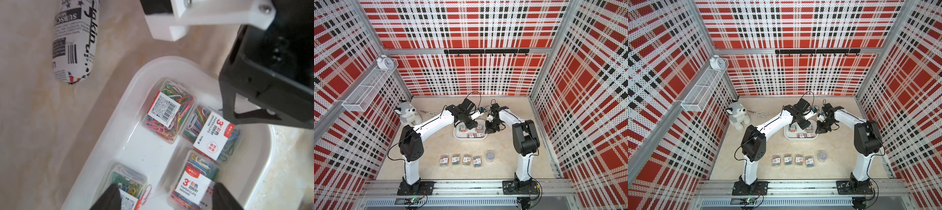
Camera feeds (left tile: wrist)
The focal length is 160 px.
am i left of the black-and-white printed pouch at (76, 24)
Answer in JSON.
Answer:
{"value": false}
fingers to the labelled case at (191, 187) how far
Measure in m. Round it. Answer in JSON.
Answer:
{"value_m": 0.12}
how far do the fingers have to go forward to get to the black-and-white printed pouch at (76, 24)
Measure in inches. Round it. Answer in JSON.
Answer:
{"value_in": 7}
